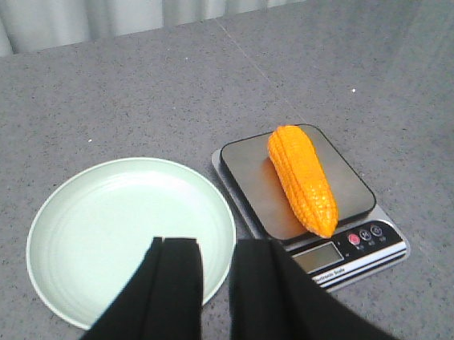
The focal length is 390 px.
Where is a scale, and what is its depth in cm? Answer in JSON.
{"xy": [366, 244], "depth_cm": 40.2}
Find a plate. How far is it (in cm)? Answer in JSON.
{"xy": [94, 228], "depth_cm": 40.8}
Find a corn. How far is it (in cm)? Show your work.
Location: (292, 152)
Edges: (284, 190), (324, 173)
Apparent size = √((324 − 284)² + (190 − 173)²) = 43 px
True size ≈ 4.3 cm
Distance from the camera = focal length × true size / apparent size = 390 × 4.3 / 43 = 39.0 cm
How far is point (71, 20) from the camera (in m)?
0.600
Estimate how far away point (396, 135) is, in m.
0.539
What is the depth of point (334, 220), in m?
0.365
